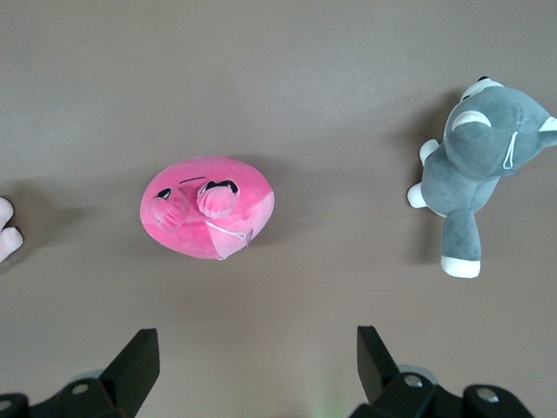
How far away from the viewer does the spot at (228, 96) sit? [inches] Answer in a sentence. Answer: Judging by eye, the spot at (228, 96) is 20.6 inches from the camera.
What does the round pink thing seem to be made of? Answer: Soft plush fabric
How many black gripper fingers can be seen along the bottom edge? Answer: There are two black gripper fingers.
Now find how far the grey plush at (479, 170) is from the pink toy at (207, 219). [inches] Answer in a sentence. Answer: The distance separating the pink toy at (207, 219) and the grey plush at (479, 170) is roughly 13.8 inches.
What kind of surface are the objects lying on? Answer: A plain, smooth greyish-beige surface
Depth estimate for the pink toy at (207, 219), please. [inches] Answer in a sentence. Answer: The scene depth at the pink toy at (207, 219) is 16.5 inches.
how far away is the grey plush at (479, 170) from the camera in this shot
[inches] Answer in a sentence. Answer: Looking through the camera, the grey plush at (479, 170) is about 16.8 inches away.
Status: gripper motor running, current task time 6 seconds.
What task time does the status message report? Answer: 6 seconds
